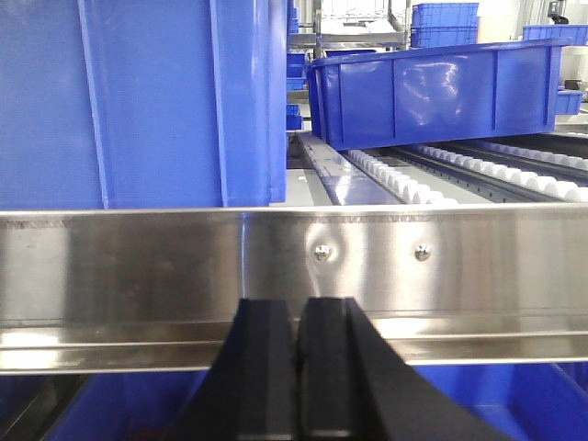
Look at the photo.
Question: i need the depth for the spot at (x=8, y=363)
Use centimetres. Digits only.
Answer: 25.8

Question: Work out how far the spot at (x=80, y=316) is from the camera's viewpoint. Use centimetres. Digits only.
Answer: 25.7

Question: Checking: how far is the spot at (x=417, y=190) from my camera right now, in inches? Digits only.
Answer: 17.0

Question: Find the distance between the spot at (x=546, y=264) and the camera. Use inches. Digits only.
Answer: 10.4

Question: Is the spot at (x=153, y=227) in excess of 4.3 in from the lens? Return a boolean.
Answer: True

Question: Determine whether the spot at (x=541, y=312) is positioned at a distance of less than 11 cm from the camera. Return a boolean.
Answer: False

